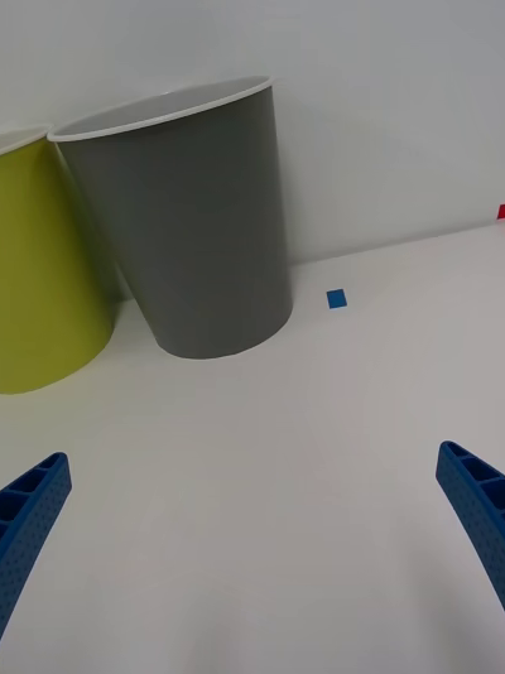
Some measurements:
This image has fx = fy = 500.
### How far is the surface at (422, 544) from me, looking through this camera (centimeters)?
29.0 centimeters

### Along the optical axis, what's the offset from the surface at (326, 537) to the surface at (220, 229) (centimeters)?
10.9 centimeters

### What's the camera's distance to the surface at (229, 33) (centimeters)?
49.5 centimeters

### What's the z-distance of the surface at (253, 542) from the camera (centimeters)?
31.5 centimeters

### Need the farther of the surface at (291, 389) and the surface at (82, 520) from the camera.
The surface at (291, 389)

